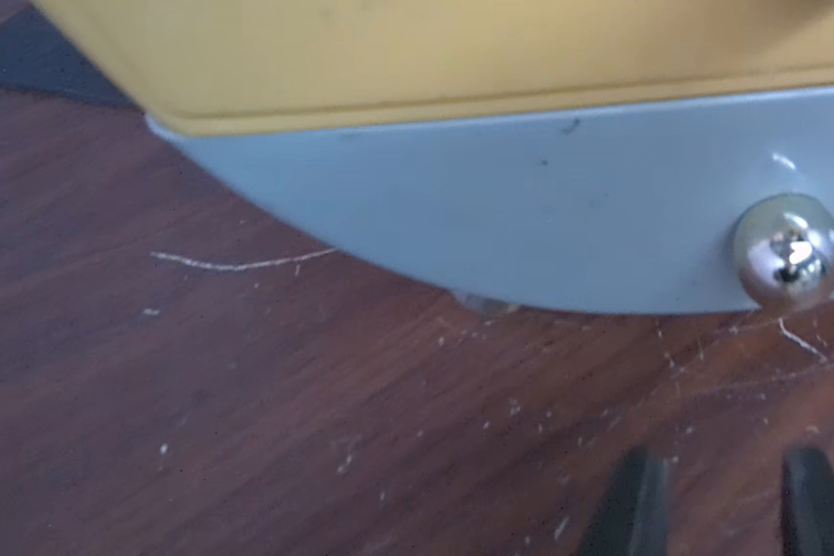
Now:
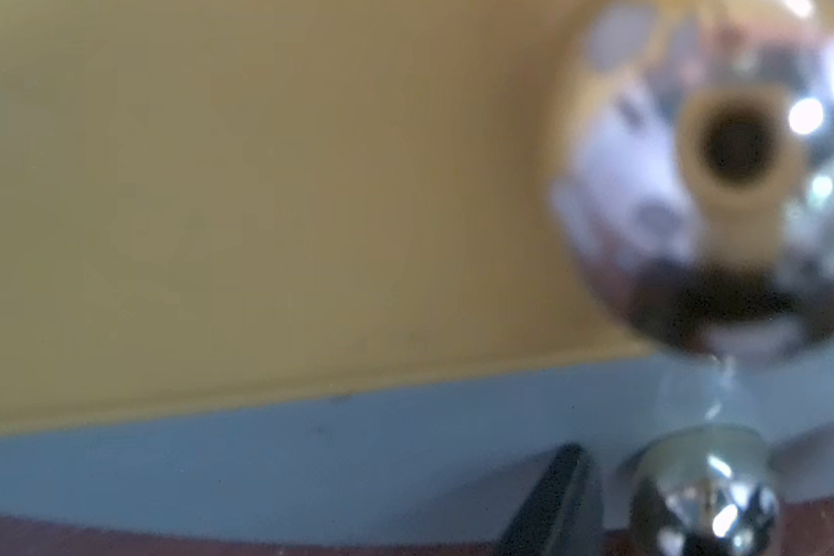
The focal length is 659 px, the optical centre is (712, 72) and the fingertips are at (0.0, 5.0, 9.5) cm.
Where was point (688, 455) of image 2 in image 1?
[776, 211]
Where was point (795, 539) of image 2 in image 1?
out of view
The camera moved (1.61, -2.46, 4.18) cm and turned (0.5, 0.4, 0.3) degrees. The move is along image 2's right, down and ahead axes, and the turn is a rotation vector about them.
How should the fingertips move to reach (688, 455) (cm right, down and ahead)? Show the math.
In image 1: (776, 211)
Lens distortion: small
Corrected for the turn = (776, 211) rotated by (-0.5, -0.4, -0.3) degrees = (772, 217)
Disparity in y = 217 - 455 = -238 px
Pixels from centre = 217 - 72 = 145 px
Depth = (focal length · move down - pixels from centre · move ahead) / disparity = (659 · (-2.46) - 145 · 4.18) / (-238) = (-1621.14 - 606.1) / (-238) = -2227.24 / (-238) = 9.4 cm
Right of the camera ≈ -0.3 cm
Down from the camera ≈ 5.1 cm
Offset = (right, down, depth) - fingertips = (-0.3, 5.1, 9.4) - (0.0, 5.0, 9.5) = (-0.3, 0.1, -0.1) cm
Between the fingers? yes
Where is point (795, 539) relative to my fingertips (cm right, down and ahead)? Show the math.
In image 1: out of view, so can't triangulate
Estimated depth ≈ 13.5 cm
Right of the camera ≈ 1.7 cm
Down from the camera ≈ 8.9 cm
Offset = (right, down, depth) - fingertips = (1.7, 8.9, 13.5) - (0.0, 5.0, 9.5) = (1.7, 3.9, 4.0) cm
Between the fingers? no
